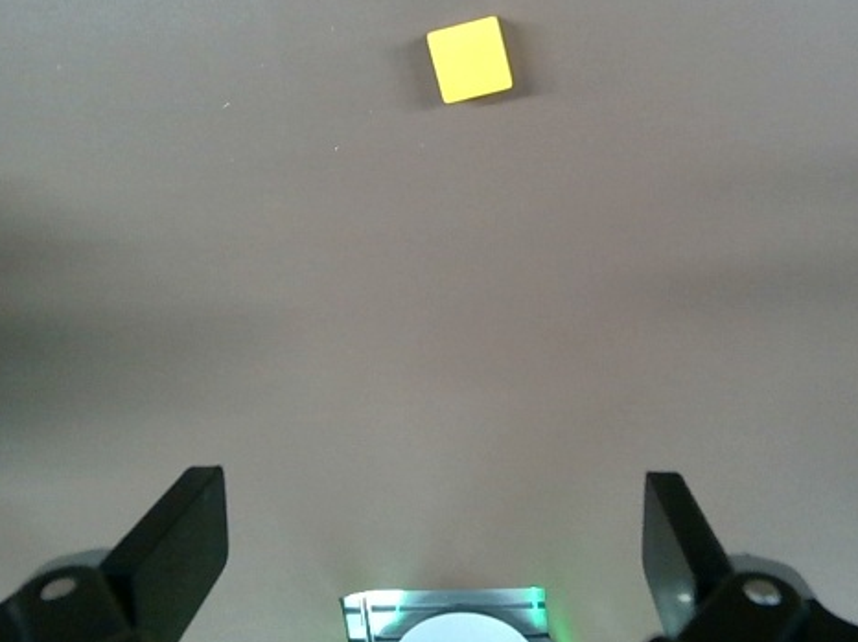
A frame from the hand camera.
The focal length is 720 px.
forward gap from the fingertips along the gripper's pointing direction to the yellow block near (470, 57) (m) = 0.343
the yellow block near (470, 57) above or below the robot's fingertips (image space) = above
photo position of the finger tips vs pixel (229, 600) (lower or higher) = higher
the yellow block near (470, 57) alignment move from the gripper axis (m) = right: 0.001 / up: 0.140
